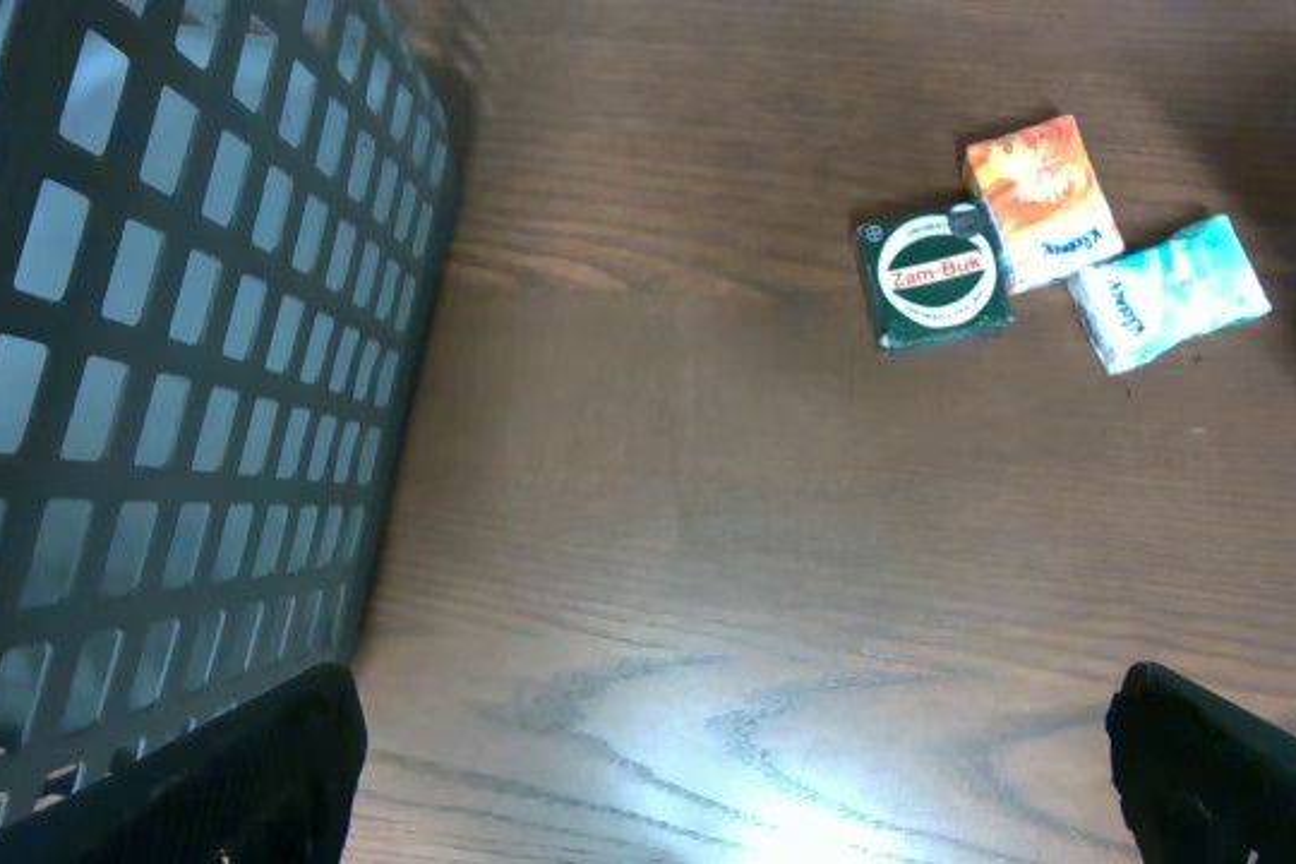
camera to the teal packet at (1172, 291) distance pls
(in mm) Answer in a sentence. The teal packet at (1172, 291) is at a depth of 354 millimetres.
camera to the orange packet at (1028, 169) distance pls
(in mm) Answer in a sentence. The orange packet at (1028, 169) is at a depth of 372 millimetres.
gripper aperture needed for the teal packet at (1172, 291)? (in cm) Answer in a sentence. The teal packet at (1172, 291) is roughly 4.4 centimetres across.
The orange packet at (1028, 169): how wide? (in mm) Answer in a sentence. The estimated width of the orange packet at (1028, 169) is 50 millimetres.
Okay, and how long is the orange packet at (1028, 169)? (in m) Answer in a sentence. The object referred to as the orange packet at (1028, 169) is roughly 0.075 metres long.
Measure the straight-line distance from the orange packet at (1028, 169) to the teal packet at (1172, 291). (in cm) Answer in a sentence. Measured in 3D, the distance from the orange packet at (1028, 169) to the teal packet at (1172, 291) is 8.7 centimetres.
